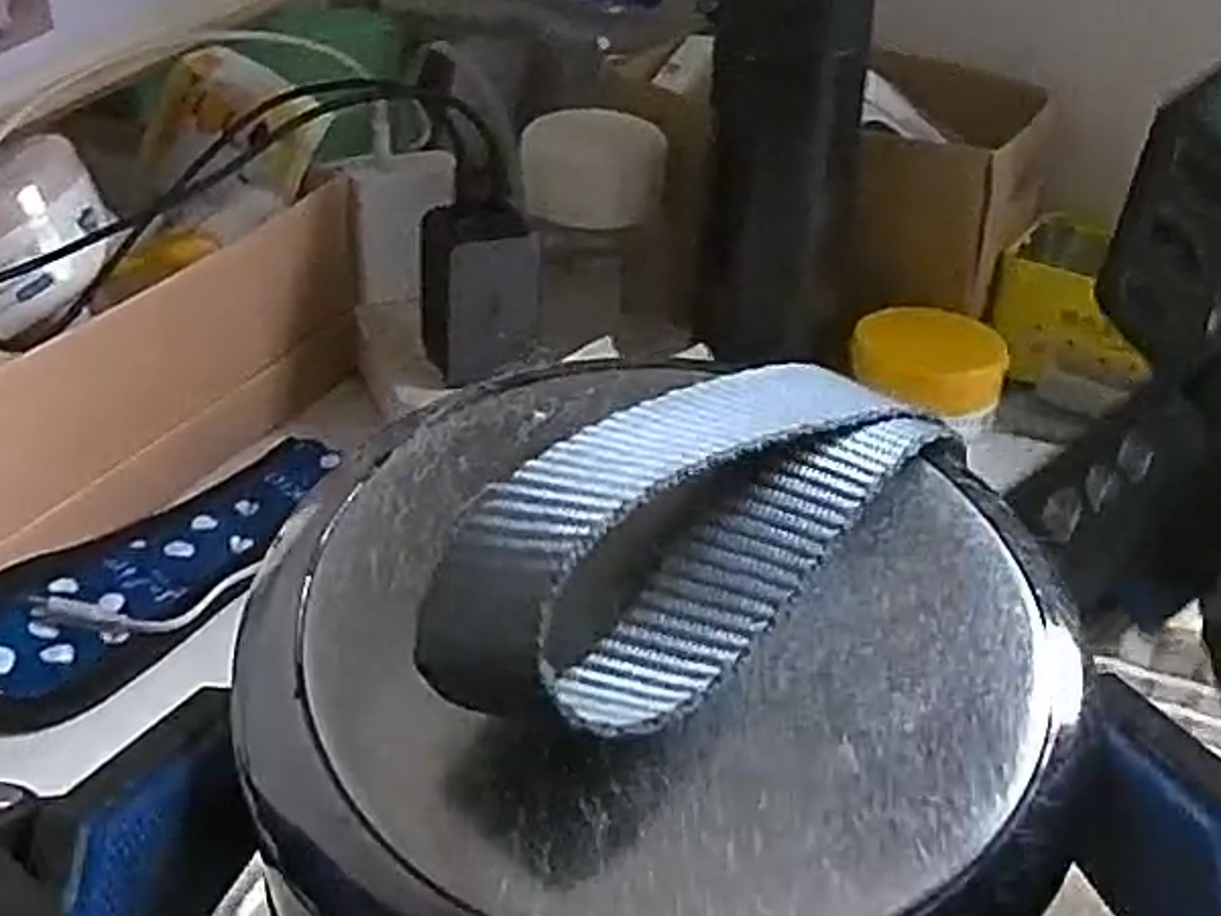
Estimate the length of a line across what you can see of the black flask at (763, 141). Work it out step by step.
True size ≈ 6.0 cm
Edge pixels: (711, 135), (858, 152)
Size in the image = √((858 - 711)² + (152 - 135)²) = 148 px
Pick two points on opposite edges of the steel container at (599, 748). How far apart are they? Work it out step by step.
True size ≈ 6.7 cm
Edge pixels: (234, 742), (1078, 756)
Size in the image = √((1078 - 234)² + (756 - 742)²) = 844 px
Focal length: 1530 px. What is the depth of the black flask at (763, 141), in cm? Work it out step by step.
Distance from the camera = focal length · true size / size in the image = 1530 · 6.0 / 148 = 62.0 cm
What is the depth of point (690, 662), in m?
0.116
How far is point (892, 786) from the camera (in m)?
0.113
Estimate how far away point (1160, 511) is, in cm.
25.3
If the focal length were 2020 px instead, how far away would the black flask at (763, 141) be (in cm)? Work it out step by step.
Distance from the camera = focal length · true size / size in the image = 2020 · 6.0 / 148 = 81.9 cm
